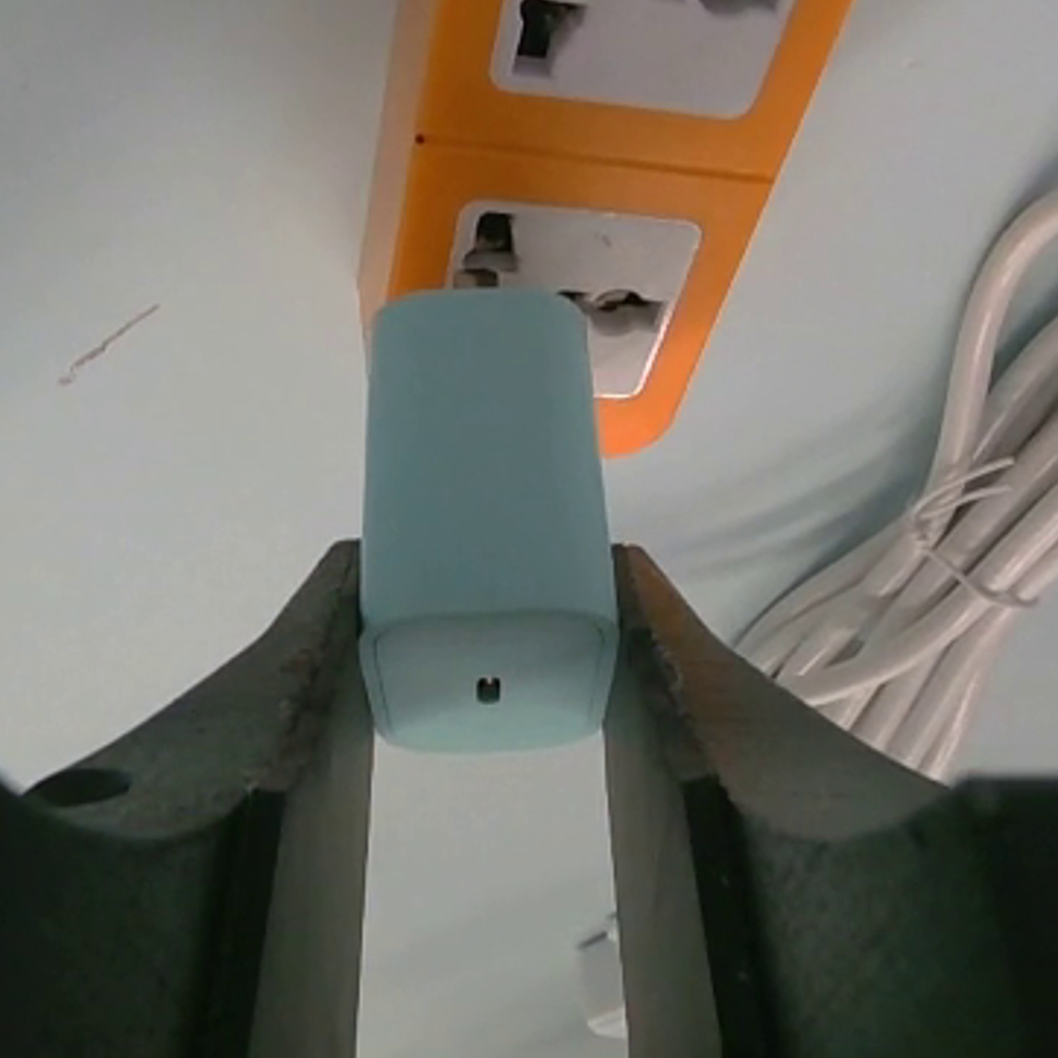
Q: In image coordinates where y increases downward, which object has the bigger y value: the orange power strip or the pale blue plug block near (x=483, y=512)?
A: The pale blue plug block
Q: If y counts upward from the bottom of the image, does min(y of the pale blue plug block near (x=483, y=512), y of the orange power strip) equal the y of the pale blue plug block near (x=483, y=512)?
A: Yes
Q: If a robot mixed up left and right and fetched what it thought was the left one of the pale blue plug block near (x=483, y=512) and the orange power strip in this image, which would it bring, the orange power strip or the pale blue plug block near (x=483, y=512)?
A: The orange power strip
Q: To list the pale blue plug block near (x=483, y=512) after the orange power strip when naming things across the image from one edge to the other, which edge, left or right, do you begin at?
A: Right
